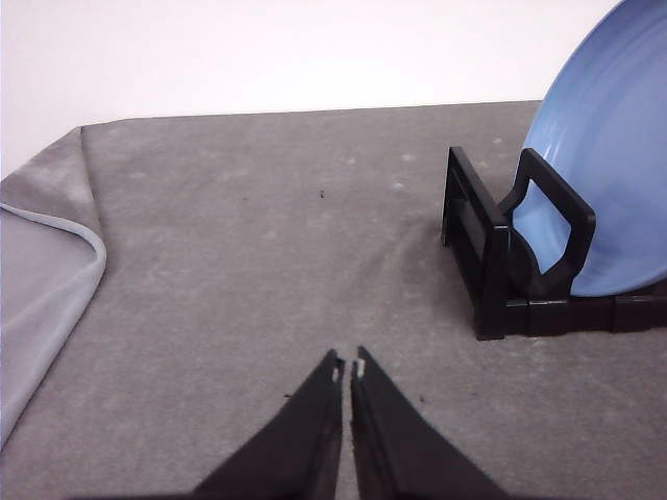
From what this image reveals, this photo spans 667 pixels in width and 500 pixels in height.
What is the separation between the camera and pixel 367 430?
0.088 m

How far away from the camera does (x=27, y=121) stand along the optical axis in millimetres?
713

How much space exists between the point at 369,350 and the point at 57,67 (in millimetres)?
662

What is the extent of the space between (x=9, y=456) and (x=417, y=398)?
0.210 metres

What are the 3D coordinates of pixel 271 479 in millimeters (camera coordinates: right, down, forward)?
(-11, 34, 71)

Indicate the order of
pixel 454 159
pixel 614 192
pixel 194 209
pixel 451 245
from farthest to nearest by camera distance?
pixel 194 209
pixel 451 245
pixel 454 159
pixel 614 192

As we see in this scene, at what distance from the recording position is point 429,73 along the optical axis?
2.241 ft

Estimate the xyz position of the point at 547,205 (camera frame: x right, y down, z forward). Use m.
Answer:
(0.151, -0.033, 0.357)

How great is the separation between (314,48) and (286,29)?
4.5 centimetres

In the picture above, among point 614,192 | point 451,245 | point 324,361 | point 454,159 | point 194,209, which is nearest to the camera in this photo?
point 324,361

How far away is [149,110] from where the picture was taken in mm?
712

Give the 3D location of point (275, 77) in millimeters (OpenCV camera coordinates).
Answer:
(-103, -249, 689)

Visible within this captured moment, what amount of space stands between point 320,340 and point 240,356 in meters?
0.050

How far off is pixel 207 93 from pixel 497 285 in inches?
22.66

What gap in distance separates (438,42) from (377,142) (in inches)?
7.67

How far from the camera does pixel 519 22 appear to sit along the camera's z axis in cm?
64.7

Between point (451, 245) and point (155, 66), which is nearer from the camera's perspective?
point (451, 245)

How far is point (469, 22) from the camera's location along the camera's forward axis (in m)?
0.648

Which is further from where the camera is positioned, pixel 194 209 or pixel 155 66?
pixel 155 66

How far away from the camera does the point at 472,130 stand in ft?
1.970

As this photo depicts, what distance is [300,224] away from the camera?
16.66 inches

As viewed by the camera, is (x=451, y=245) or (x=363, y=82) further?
(x=363, y=82)

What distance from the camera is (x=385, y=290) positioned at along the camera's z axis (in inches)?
13.24
